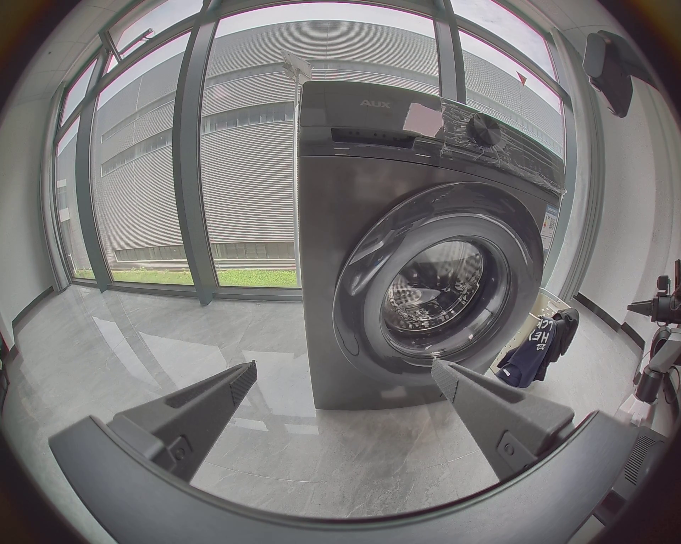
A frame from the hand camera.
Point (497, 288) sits 347 millimetres from the camera.
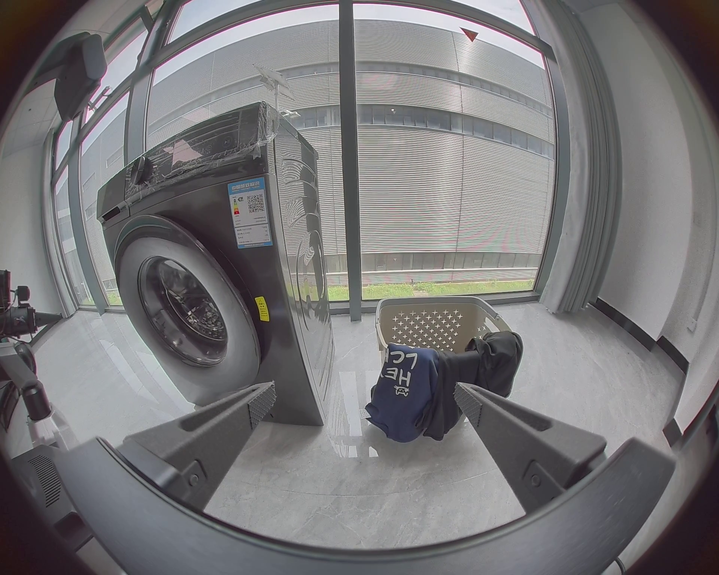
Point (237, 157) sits 230 millimetres from the camera.
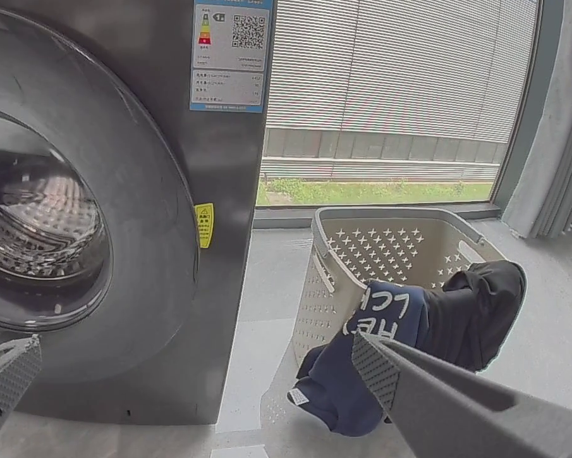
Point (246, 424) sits 631 millimetres from the camera.
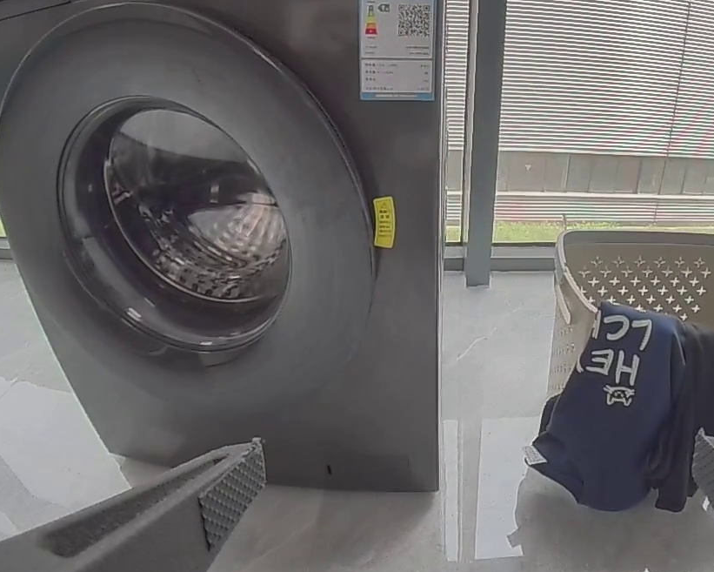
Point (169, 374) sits 635 millimetres from the camera.
